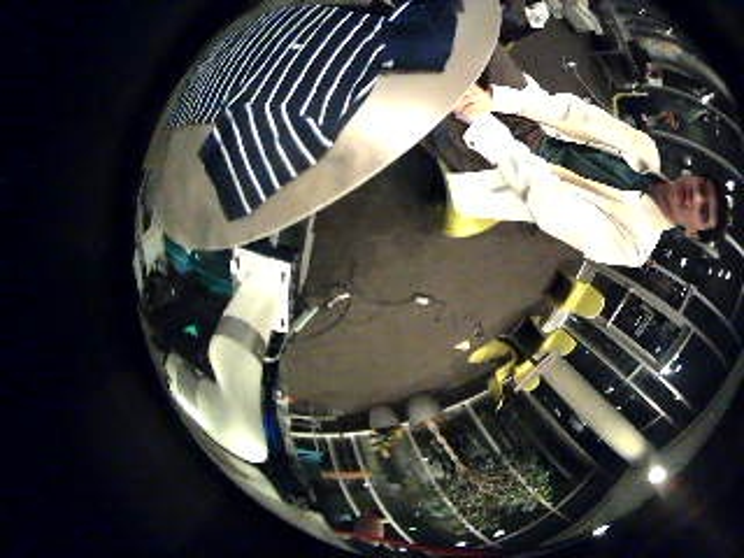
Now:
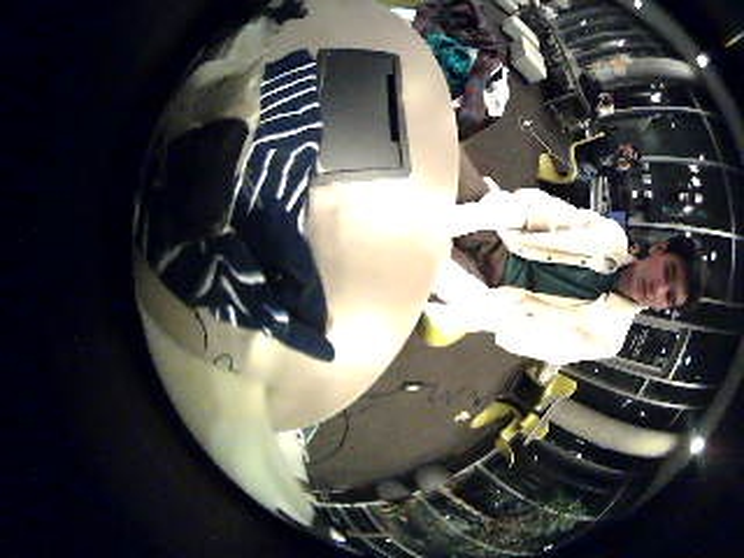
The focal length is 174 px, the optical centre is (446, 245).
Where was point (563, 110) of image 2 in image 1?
[610, 65]
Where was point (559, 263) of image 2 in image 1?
[596, 149]
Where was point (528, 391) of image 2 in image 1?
[530, 337]
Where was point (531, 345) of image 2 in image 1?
[567, 209]
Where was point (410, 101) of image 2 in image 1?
out of view
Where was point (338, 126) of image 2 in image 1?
out of view
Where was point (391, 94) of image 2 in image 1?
out of view
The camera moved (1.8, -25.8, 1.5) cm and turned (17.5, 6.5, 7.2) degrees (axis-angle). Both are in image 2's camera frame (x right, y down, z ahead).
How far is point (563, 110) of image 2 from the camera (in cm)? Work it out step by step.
In image 1: (610, 65)
Lens distortion: too large to triangulate
Depth by eye ~ 202.1 cm
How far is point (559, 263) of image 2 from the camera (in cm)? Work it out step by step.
In image 1: (596, 149)
Lens distortion: too large to triangulate
Depth by eye ~ 47.4 cm
